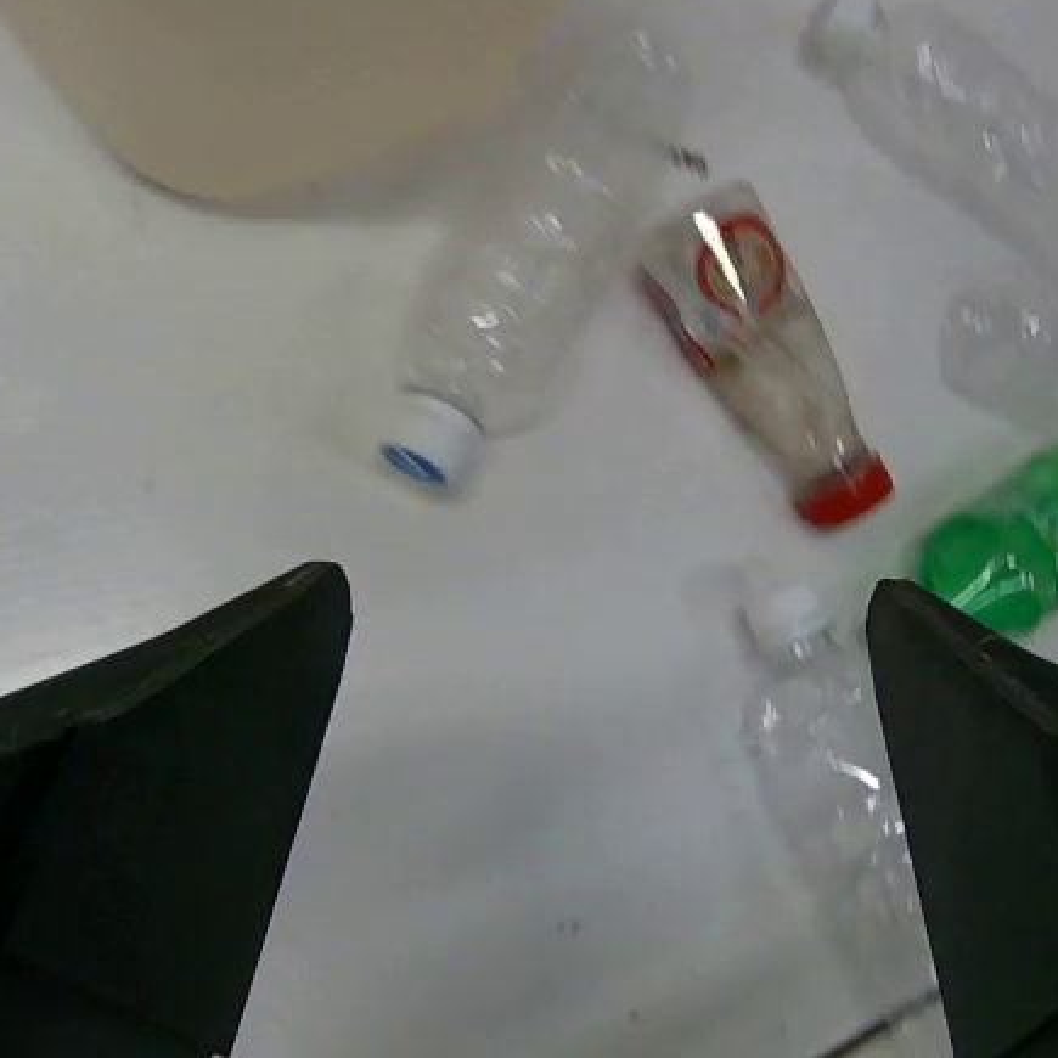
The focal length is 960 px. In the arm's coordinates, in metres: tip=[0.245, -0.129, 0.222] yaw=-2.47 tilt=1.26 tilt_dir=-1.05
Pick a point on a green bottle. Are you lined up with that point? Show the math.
Green bottle: pixel (1008, 558)
Where the gripper would land, going straight down: (369, 715)
Offset right in the picture ≈ 0.259 m
Offset up in the picture ≈ 0.075 m
Picture right, in the arm's axes = (cos(yaw), sin(yaw)) = (cos(-2.47), sin(-2.47)) = (-0.783, -0.622)
Picture up, in the arm's axes = (-sin(yaw), cos(yaw)) = (0.622, -0.783)
Move = offset right × picture right + offset up × picture up = 0.259 × (-0.783, -0.622) + 0.075 × (0.622, -0.783) = (-0.156, -0.220) m
Goal = tip + move = (0.245, -0.129) + (-0.156, -0.220) = (0.089, -0.349) m
Distance to move = √((-0.156)² + (-0.220)²) = 0.270 m
Lined up (within 0.02 m)? 0.270 ≥ 0.02, so no
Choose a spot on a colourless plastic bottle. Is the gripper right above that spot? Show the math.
Colourless plastic bottle: pixel (521, 268)
Where the gripper would land, going straight down: (369, 715)
Offset right in the picture ≈ 0.044 m
Offset up in the picture ≈ 0.186 m
Picture right, in the arm's axes = (cos(yaw), sin(yaw)) = (cos(-2.47), sin(-2.47)) = (-0.783, -0.622)
Picture up, in the arm's axes = (-sin(yaw), cos(yaw)) = (0.622, -0.783)
Move = offset right × picture right + offset up × picture up = 0.044 × (-0.783, -0.622) + 0.186 × (0.622, -0.783) = (0.081, -0.173) m
Goal = tip + move = (0.245, -0.129) + (0.081, -0.173) = (0.326, -0.302) m
Distance to move = √(0.081² + (-0.173)²) = 0.191 m
Lined up (within 0.02 m)? 0.191 ≥ 0.02, so no
